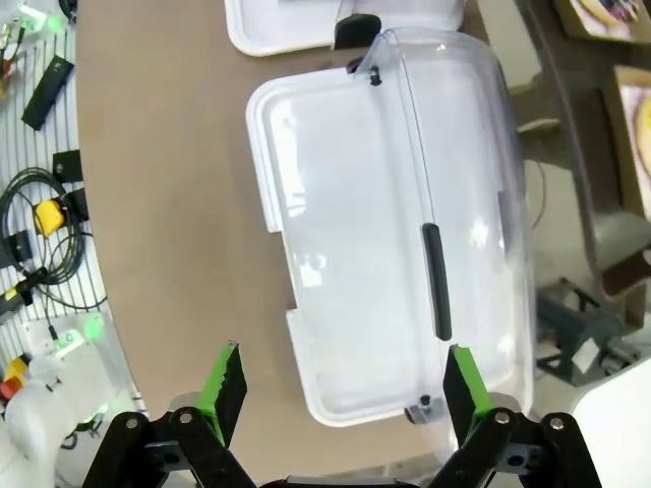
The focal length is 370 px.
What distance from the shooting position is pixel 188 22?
0.40 m

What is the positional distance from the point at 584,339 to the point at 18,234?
5.387ft

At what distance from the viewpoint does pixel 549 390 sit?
4.494 ft

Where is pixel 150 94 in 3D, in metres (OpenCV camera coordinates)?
(-0.234, -0.210, 0.419)

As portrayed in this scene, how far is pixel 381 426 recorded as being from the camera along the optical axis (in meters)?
0.50

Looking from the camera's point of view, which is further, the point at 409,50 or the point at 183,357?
the point at 183,357

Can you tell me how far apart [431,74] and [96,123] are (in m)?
0.46

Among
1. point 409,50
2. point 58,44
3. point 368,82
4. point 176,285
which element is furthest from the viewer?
point 58,44

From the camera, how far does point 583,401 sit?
549mm

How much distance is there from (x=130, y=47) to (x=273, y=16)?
8.07 inches

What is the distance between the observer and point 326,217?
0.45m

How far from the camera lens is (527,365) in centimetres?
34.6

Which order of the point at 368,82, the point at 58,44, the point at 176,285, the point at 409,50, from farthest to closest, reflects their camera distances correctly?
the point at 58,44 > the point at 176,285 > the point at 368,82 > the point at 409,50

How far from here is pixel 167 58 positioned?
0.41 meters

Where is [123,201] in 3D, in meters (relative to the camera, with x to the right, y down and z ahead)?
(-0.271, -0.068, 0.440)

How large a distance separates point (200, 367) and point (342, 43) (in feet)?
1.53

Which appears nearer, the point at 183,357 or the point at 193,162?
the point at 193,162

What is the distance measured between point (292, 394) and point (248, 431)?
9.6 centimetres

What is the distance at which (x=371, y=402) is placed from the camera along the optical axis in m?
0.48

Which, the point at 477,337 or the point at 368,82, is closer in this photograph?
the point at 368,82

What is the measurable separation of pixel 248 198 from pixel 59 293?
18.85 inches

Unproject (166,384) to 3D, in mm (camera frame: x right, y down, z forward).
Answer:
(-235, 194, 483)

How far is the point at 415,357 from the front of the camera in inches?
19.00
